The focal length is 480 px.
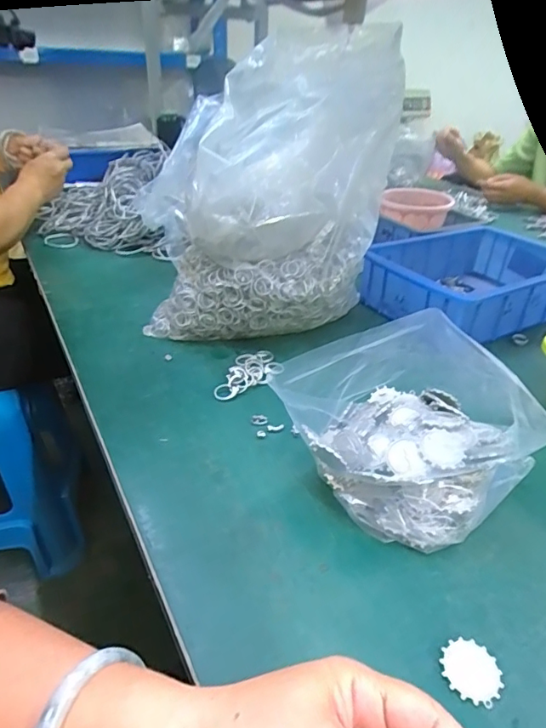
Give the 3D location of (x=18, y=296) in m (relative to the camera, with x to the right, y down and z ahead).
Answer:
(-0.489, -0.130, 0.928)

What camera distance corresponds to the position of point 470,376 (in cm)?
37.7

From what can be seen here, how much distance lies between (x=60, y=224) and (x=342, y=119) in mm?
608

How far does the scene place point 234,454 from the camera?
0.444 metres

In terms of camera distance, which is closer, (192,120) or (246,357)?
(246,357)

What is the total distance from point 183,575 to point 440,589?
0.179 m

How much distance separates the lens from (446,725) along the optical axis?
0.186 m

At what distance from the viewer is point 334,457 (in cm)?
36.8

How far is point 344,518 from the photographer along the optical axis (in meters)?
0.389

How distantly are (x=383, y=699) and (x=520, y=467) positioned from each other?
0.921ft

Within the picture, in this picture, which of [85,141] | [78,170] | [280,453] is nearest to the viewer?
[280,453]

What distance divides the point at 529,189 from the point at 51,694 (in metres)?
1.383

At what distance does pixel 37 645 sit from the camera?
8.84 inches

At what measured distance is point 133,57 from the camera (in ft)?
5.973

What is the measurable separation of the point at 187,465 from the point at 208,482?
0.026 meters

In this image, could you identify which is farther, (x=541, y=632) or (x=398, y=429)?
(x=398, y=429)

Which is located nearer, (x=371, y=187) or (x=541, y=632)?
(x=541, y=632)

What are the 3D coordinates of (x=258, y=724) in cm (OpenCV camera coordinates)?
(-0.5, 12.8, 17.2)

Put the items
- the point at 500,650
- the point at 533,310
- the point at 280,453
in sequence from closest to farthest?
1. the point at 500,650
2. the point at 280,453
3. the point at 533,310

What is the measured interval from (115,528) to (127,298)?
2.386 ft

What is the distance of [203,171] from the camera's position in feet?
1.696

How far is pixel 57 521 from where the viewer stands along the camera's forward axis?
1067mm

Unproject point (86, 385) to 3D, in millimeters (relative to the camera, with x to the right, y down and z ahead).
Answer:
(-203, 24, 525)
